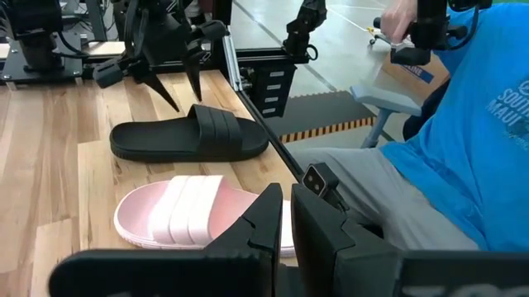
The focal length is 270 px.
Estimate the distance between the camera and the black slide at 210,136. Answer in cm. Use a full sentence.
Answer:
From where the picture was taken, the black slide at 210,136 is about 42.0 centimeters away.
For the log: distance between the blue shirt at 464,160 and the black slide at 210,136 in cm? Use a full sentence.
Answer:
A straight line from the blue shirt at 464,160 to the black slide at 210,136 would be 54.7 centimeters long.
